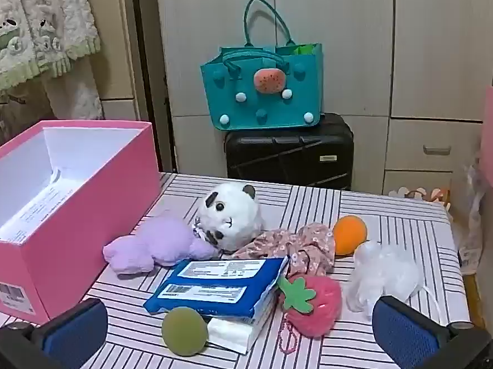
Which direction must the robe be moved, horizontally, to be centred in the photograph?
right
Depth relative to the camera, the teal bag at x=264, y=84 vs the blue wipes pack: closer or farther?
farther
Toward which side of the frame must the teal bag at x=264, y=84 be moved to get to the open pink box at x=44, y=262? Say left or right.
left
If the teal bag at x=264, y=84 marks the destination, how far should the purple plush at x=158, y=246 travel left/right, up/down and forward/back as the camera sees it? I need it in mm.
right 153; up 351; forward 561
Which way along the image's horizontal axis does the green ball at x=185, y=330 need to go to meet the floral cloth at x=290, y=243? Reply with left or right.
right
